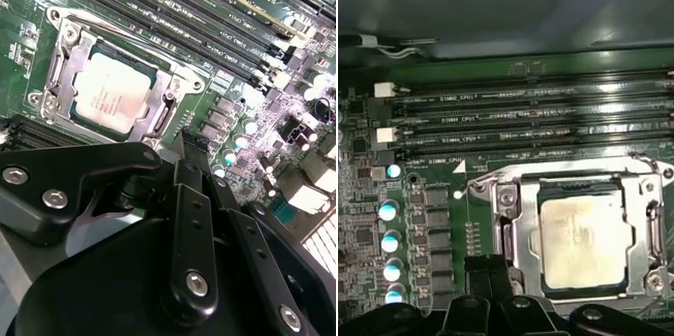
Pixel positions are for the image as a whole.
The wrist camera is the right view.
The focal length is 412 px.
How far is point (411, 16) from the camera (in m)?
0.13
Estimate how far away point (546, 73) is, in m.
0.20
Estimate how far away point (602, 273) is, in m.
0.20
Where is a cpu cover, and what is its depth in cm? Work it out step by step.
Position in the image: (518, 223)
Endpoints: (493, 233), (661, 225)
Apparent size = √((661 − 493)² + (233 − 225)²) = 168 px
Actual size ≈ 8.1 cm
Depth = focal length × actual size ÷ apparent size = 412 × 8.1 ÷ 168 = 19.9 cm
